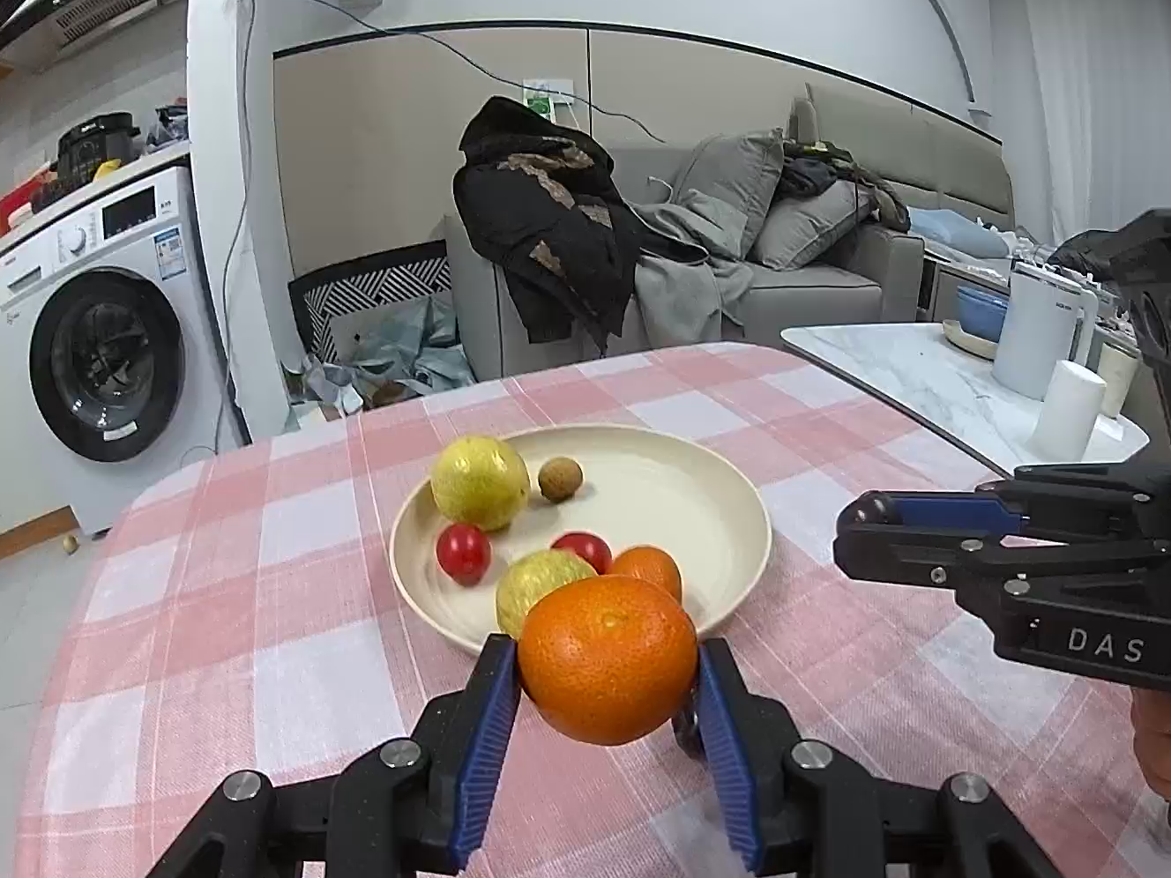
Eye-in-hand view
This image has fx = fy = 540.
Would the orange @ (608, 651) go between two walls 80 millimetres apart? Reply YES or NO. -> YES
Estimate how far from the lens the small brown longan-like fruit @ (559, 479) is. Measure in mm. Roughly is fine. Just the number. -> 319
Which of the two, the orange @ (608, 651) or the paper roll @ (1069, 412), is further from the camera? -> paper roll
